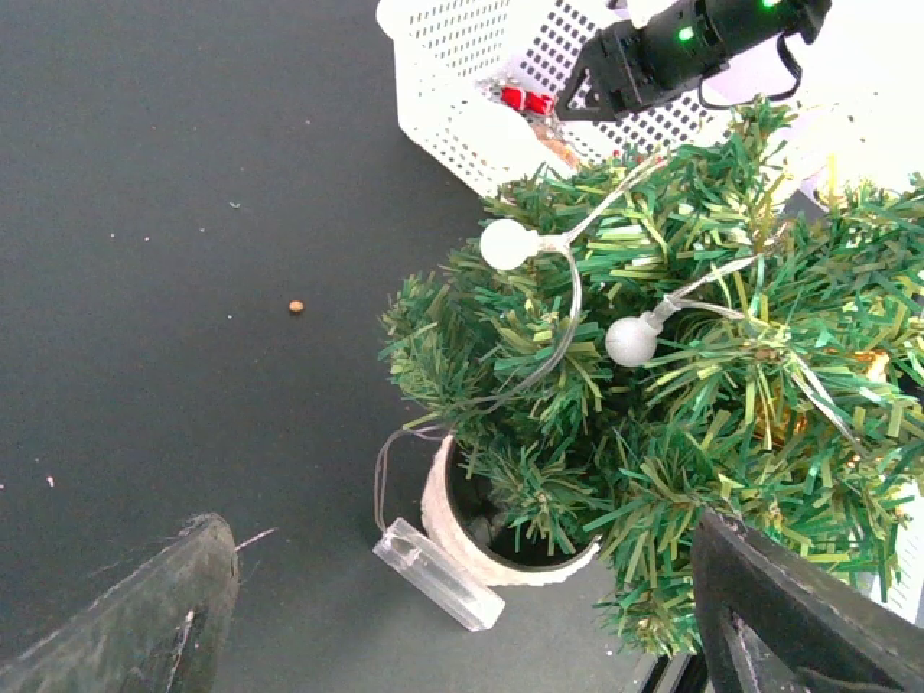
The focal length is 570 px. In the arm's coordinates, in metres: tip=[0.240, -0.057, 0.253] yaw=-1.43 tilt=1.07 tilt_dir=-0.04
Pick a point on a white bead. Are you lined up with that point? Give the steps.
White bead: pixel (630, 335)
Spot straight below the gripper: (317, 668)
Error right in the picture ≈ 0.057 m
Error up in the picture ≈ 0.072 m
Picture right, in the arm's axes = (cos(yaw), sin(yaw)) = (cos(-1.43), sin(-1.43)) = (0.140, -0.990)
Picture up, in the arm's axes = (-sin(yaw), cos(yaw)) = (0.990, 0.140)
Move = error right × picture right + error up × picture up = 0.057 × (0.140, -0.990) + 0.072 × (0.990, 0.140) = (0.079, -0.046) m
Target = tip + move = (0.240, -0.057) + (0.079, -0.046) = (0.319, -0.103) m
Distance to move = √(0.079² + (-0.046)²) = 0.091 m
Lined up (within 0.02 m)? 0.091 ≥ 0.02, so no
